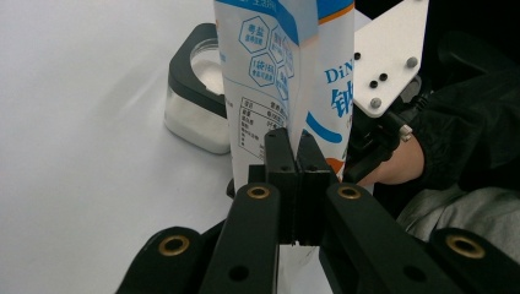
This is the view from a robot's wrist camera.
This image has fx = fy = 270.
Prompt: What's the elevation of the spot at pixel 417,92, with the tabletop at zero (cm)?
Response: 14.2cm

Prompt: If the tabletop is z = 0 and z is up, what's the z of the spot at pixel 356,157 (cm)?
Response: 9.2cm

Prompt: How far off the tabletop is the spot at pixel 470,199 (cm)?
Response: 2.0cm

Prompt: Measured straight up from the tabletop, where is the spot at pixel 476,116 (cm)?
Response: 11.0cm

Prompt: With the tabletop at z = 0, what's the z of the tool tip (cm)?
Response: 14.4cm

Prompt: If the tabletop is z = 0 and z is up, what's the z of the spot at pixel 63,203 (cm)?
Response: 0.0cm

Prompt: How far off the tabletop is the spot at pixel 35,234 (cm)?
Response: 0.0cm

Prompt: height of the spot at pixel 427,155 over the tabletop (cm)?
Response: 7.6cm

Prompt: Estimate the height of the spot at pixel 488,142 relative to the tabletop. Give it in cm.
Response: 9.7cm

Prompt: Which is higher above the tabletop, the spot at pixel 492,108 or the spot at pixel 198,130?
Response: The spot at pixel 492,108

